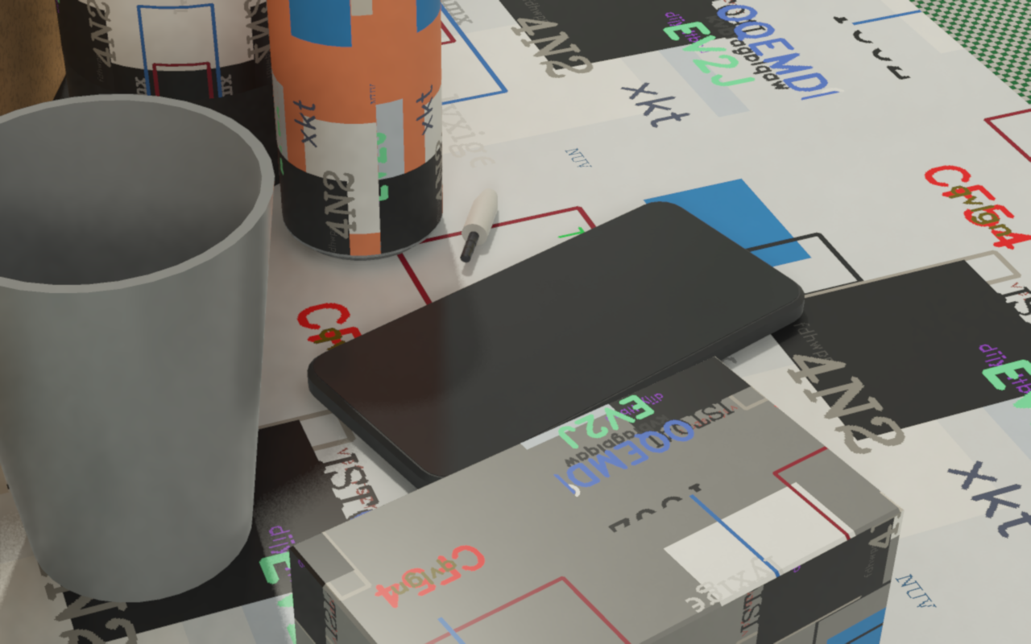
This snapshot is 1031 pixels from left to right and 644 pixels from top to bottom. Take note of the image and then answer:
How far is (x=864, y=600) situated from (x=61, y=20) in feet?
1.118

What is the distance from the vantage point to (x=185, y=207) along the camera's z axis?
0.506m

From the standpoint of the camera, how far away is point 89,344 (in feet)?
1.446

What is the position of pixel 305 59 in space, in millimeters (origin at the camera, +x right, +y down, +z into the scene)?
(-63, -79, 582)

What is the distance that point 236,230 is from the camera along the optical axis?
44.9cm

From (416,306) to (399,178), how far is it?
0.133 ft

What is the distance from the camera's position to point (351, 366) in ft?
1.877

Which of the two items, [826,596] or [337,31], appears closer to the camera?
[826,596]

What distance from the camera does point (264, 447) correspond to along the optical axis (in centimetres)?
55.5

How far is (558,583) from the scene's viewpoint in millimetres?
411

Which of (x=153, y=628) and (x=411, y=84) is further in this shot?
(x=411, y=84)

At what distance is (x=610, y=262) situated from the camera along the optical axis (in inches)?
24.24

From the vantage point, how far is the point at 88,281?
20.40 inches

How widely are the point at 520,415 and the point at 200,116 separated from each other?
0.130 metres

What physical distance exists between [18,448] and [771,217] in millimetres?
280

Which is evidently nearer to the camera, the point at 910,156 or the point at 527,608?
the point at 527,608

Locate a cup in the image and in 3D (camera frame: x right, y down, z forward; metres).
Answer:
[134, 356], at (-0.088, 0.008, 0.446)

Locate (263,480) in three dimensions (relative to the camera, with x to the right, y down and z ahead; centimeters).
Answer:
(-7.0, 4.5, 54.4)
